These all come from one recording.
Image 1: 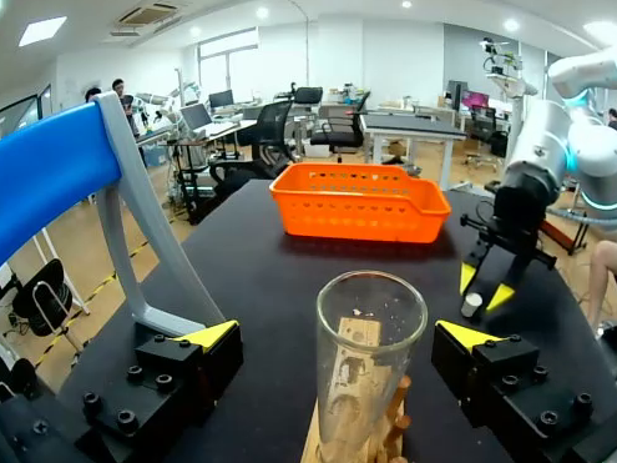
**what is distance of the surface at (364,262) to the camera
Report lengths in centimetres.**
About 39cm

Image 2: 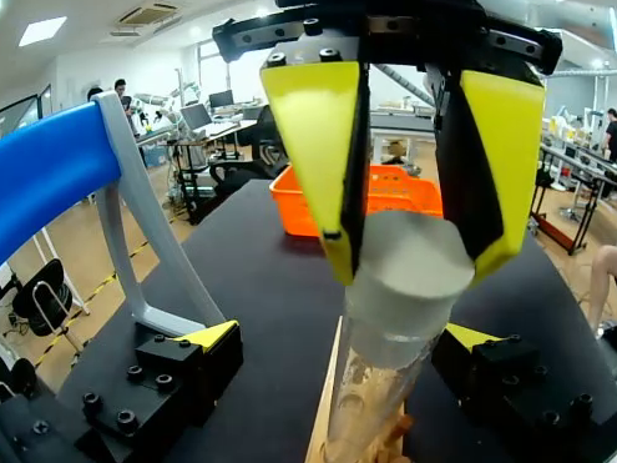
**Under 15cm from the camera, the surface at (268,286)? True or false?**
False

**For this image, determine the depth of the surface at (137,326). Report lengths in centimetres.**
About 29cm

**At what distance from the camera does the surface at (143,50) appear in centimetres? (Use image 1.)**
About 353cm

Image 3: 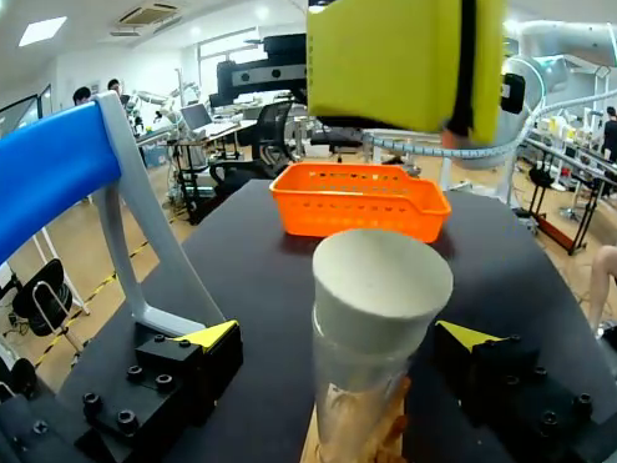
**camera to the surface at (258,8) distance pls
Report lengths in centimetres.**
About 310cm

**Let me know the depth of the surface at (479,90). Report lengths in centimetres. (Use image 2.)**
About 7cm

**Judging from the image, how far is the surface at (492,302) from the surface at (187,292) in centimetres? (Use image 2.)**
About 36cm

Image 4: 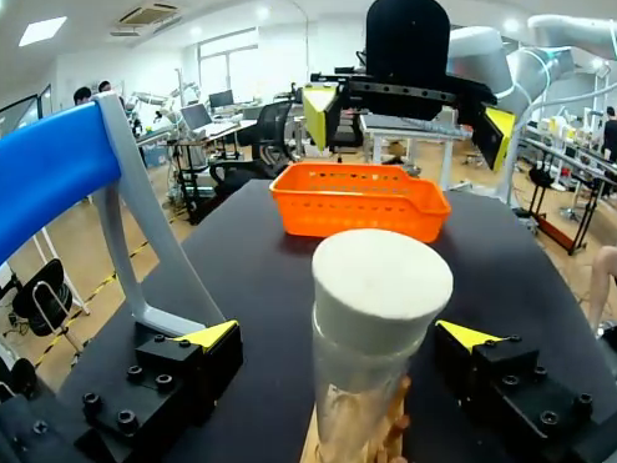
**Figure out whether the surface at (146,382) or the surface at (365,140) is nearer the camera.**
The surface at (146,382)

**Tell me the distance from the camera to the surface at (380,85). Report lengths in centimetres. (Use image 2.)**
About 431cm

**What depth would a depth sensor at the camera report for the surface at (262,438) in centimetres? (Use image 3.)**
About 18cm

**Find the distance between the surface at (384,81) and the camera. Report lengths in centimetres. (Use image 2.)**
About 426cm

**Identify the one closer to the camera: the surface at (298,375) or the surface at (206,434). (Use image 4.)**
The surface at (206,434)

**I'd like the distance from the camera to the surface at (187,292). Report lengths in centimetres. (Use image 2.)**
About 22cm

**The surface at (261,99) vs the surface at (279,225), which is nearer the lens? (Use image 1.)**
The surface at (279,225)

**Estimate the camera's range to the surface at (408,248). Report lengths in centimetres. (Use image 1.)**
About 41cm

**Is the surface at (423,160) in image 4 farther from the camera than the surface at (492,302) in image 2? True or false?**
True

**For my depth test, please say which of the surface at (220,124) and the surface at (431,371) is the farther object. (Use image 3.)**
The surface at (220,124)

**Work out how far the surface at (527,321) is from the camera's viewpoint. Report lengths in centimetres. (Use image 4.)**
About 24cm

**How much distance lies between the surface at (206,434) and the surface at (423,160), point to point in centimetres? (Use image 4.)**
About 390cm

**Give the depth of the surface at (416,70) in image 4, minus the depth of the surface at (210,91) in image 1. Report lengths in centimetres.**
-502cm

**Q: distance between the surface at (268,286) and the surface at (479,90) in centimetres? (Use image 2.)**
About 33cm

